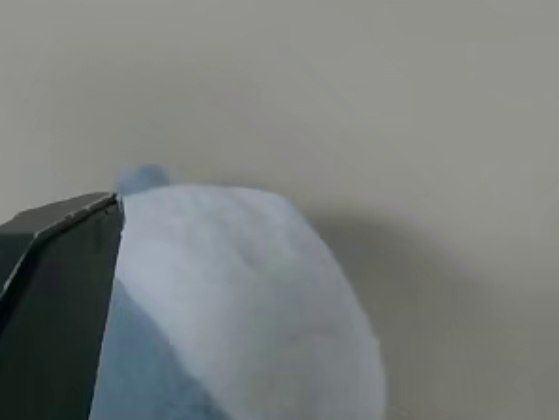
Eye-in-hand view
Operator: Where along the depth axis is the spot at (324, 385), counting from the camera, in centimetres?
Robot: 15.4 centimetres
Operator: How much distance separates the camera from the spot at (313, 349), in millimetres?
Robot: 155 millimetres
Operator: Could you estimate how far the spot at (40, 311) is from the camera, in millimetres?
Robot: 75 millimetres
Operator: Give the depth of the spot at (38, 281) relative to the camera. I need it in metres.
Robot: 0.074 metres
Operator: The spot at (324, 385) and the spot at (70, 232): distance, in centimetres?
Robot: 8.4 centimetres
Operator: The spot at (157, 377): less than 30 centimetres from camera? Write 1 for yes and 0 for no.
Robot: 1
